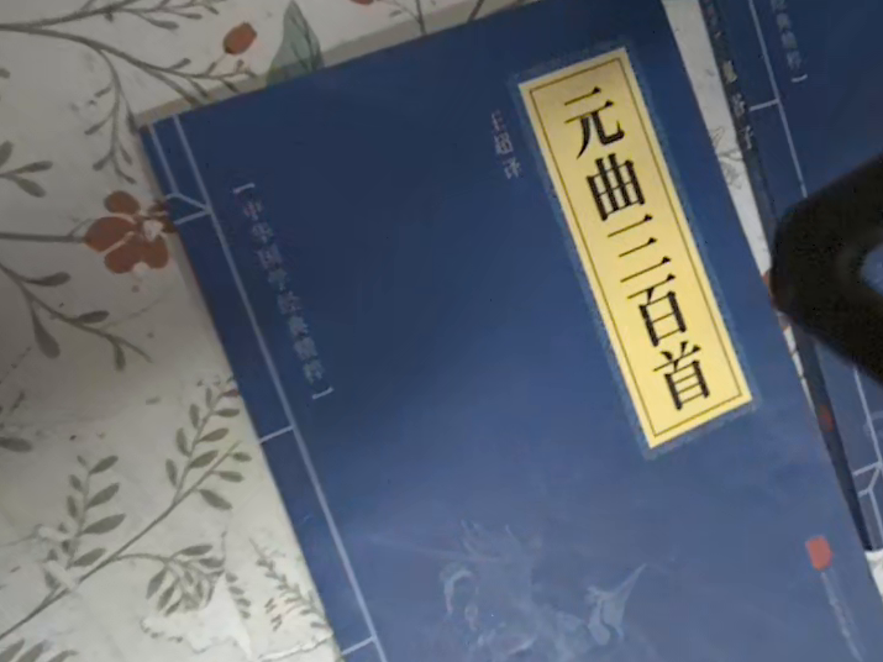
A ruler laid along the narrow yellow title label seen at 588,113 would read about 9.2 centimetres.
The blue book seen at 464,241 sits 20.1 centimetres from the camera.
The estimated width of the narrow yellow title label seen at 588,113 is 3.0 centimetres.
